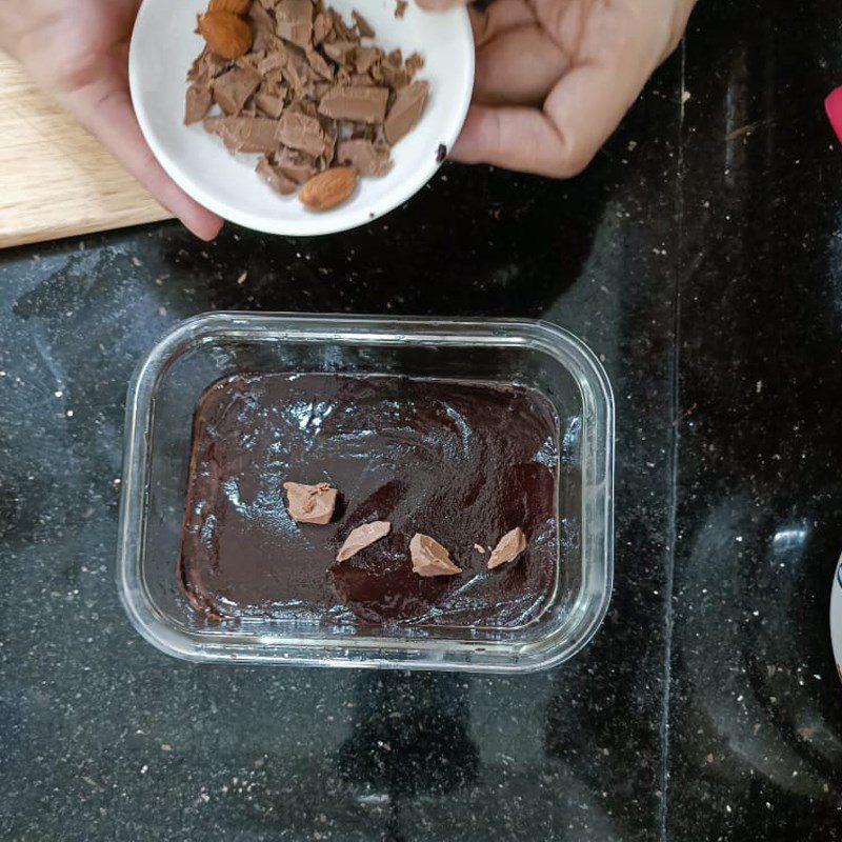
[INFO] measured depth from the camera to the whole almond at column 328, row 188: 42 cm
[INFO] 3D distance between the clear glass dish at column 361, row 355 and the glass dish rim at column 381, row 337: 1 cm
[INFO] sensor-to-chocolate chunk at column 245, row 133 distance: 42 cm
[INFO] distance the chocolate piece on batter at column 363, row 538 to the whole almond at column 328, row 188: 12 cm
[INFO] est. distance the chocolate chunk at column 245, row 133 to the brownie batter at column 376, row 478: 13 cm
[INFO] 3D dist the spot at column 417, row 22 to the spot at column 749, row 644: 25 cm
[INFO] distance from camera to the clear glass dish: 46 cm
